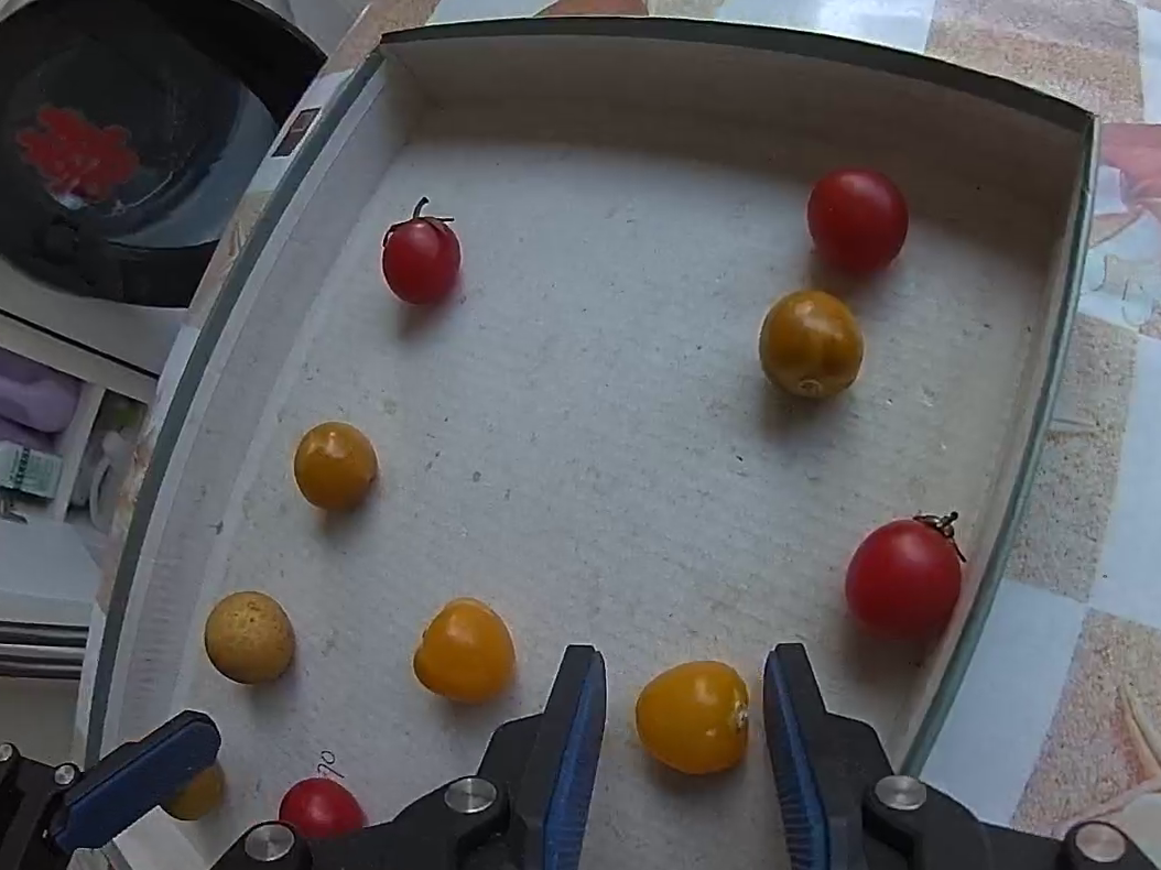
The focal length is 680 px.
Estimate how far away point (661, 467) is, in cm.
14.7
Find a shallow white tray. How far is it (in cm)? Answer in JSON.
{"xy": [1061, 360], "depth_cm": 9.7}
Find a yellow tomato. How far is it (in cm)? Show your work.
Location: (694, 715)
Edge pixels: (635, 719), (749, 719)
Apparent span = 749 - 635 = 114 px
Actual span: about 2.1 cm
Depth = focal length * actual span / apparent span = 680 * 2.1 / 114 = 12.5 cm
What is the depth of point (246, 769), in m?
0.17
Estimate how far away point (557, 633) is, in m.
0.15
